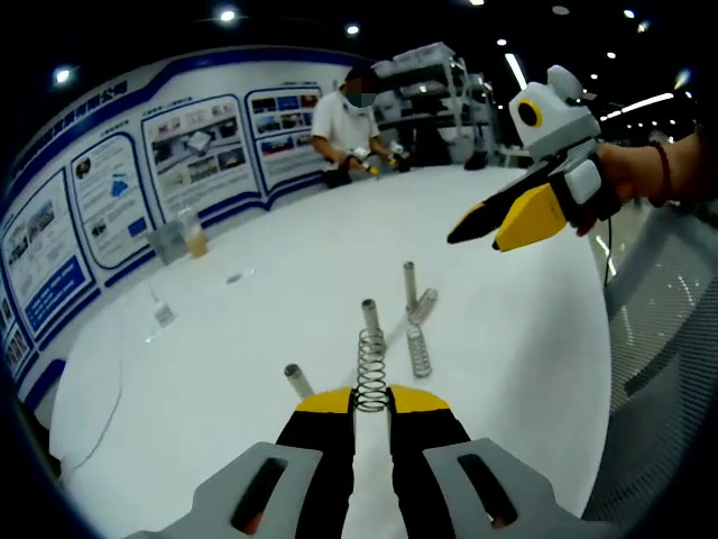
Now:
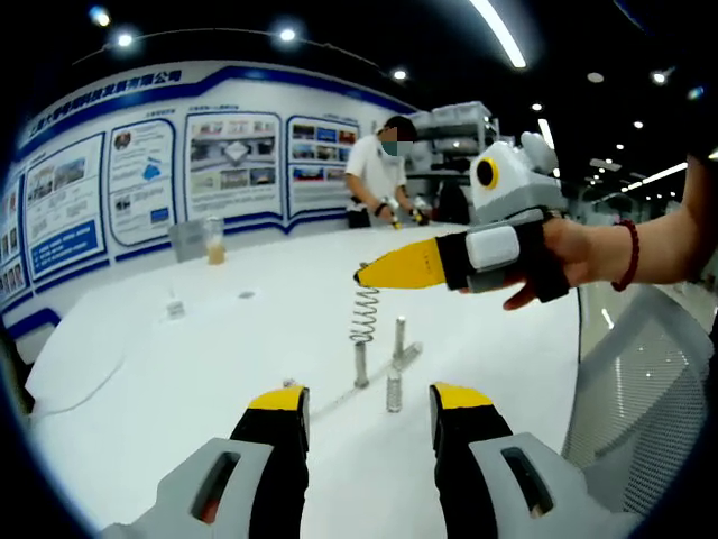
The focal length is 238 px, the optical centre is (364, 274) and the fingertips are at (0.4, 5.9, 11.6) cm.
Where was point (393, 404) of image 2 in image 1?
[420, 367]
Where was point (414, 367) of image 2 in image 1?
[433, 318]
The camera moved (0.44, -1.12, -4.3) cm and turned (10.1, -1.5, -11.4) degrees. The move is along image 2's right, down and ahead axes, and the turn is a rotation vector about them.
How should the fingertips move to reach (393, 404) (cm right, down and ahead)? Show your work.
Match in image 1: (420, 367)
Lens distortion: too large to triangulate
Depth by eye ≈ 21.7 cm
Right of the camera ≈ 3.0 cm
Down from the camera ≈ 13.3 cm
From the fingertips = (right, down, depth) - fingertips = (3.0, 13.3, 21.7) - (0.4, 5.9, 11.6) = (2.6, 7.4, 10.1) cm
Would the fingertips close on that exact spot? no
